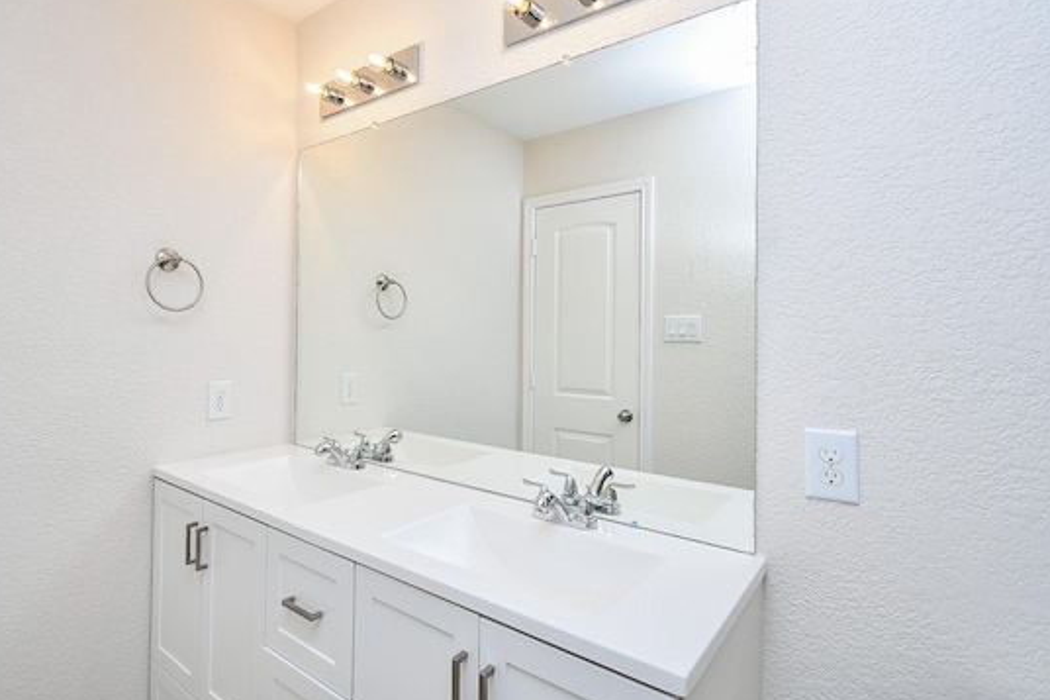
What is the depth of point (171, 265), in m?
1.70
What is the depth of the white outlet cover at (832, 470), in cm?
98.6
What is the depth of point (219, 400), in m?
1.84
